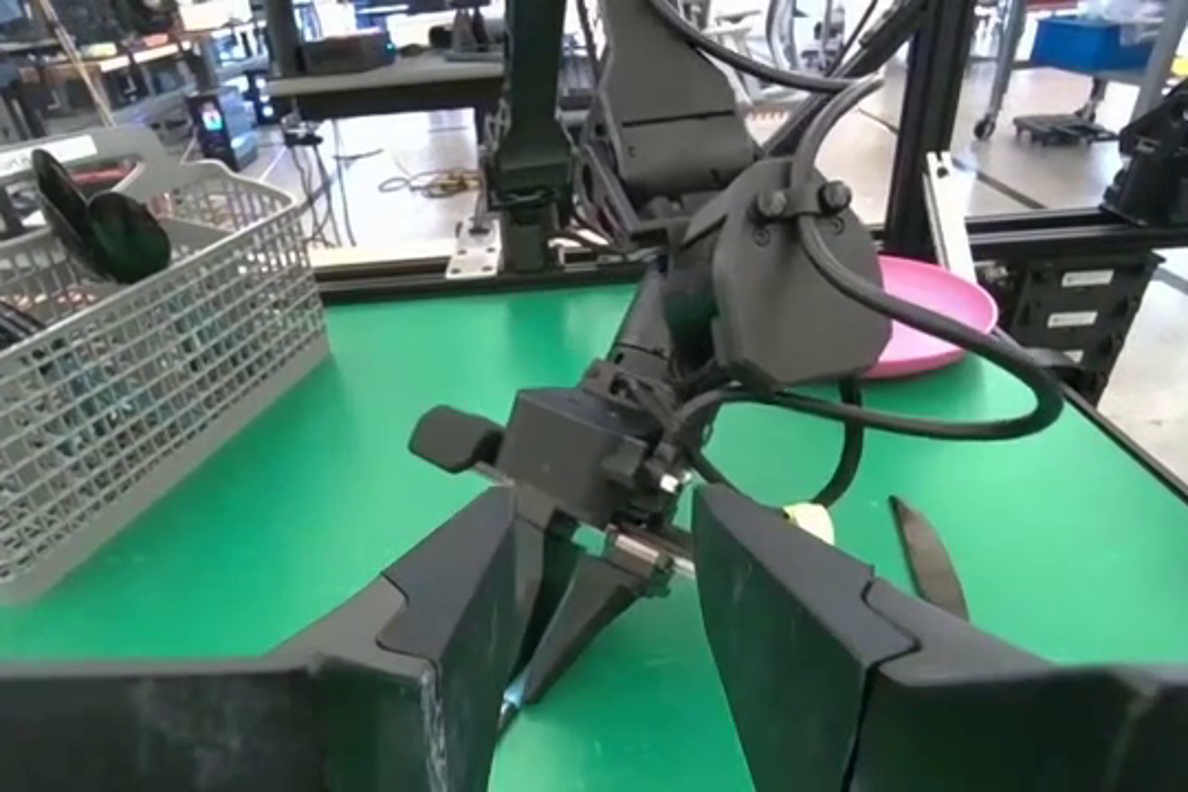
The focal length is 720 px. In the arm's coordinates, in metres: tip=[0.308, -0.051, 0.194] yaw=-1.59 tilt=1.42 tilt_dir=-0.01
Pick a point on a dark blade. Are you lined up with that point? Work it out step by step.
Dark blade: pixel (929, 562)
Where the gripper would land if lowered vertically: below the picture
Gap right in the picture ≈ 0.162 m
Gap up in the picture ≈ 0.181 m
Picture right, in the arm's axes = (cos(yaw), sin(yaw)) = (cos(-1.59), sin(-1.59)) = (-0.019, -1.000)
Picture up, in the arm's axes = (-sin(yaw), cos(yaw)) = (1.000, -0.019)
Move = gap right × picture right + gap up × picture up = 0.162 × (-0.019, -1.000) + 0.181 × (1.000, -0.019) = (0.178, -0.165) m
Target = tip + move = (0.308, -0.051) + (0.178, -0.165) = (0.486, -0.216) m
Length of the move = √(0.178² + (-0.165)²) = 0.243 m
Lined up (within 0.02 m)? 0.243 ≥ 0.02, so no
